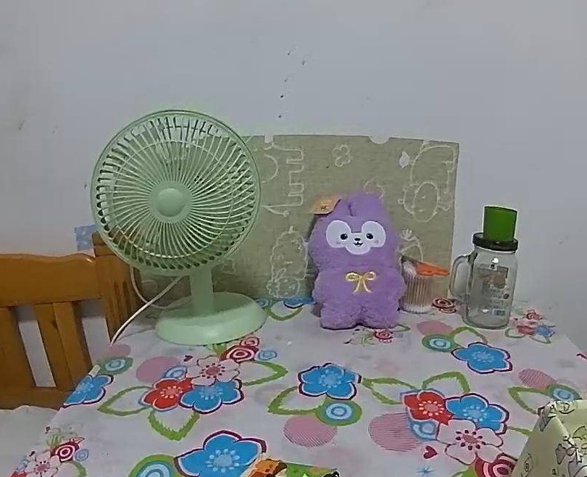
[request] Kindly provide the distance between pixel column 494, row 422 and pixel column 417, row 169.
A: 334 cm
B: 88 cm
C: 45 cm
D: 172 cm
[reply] C
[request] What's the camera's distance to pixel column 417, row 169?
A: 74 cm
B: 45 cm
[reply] A
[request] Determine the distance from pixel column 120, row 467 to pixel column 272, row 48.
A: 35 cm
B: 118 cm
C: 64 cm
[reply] C
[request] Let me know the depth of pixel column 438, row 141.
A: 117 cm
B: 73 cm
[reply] B
